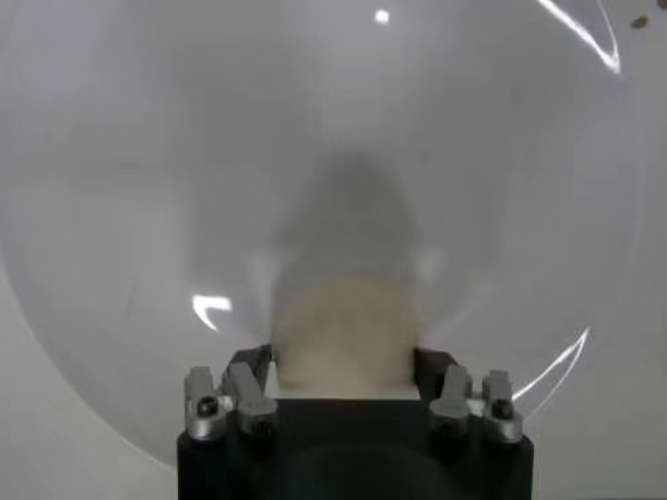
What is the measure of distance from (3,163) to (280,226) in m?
0.134

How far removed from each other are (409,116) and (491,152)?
0.158 ft

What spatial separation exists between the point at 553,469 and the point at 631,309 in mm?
104

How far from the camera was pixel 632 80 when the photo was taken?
259mm

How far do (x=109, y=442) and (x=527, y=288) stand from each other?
0.246 meters

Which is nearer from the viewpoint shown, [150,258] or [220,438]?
[220,438]

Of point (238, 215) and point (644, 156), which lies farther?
point (644, 156)

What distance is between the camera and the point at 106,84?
21.8cm

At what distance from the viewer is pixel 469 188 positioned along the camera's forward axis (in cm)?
24.6

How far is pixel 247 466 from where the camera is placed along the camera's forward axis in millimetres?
130

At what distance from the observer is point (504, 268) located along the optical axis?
25.1 cm

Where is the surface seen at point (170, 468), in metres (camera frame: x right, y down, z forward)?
(-0.091, 0.121, 0.244)

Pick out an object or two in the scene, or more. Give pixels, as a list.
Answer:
- bun [345, 325]

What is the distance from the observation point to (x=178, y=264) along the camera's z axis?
23.5 centimetres

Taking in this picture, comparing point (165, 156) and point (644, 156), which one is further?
point (644, 156)

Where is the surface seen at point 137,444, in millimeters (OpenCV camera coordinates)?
(-104, 104, 234)

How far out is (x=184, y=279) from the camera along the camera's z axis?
0.236 metres

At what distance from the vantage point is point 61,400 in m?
0.236
